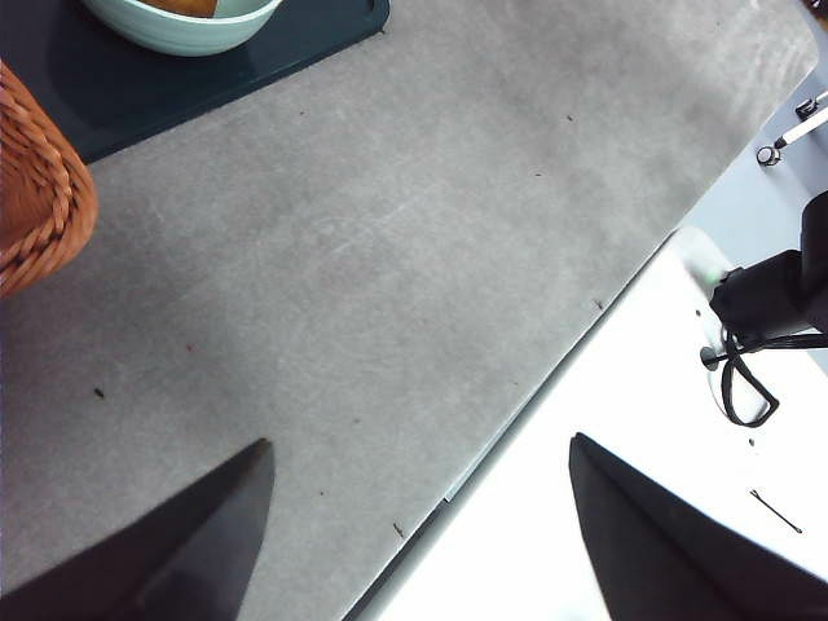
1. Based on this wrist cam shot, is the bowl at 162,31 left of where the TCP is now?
yes
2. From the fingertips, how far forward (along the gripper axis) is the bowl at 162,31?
209 millimeters
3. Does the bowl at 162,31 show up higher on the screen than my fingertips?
yes
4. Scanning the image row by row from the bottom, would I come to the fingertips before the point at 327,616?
no
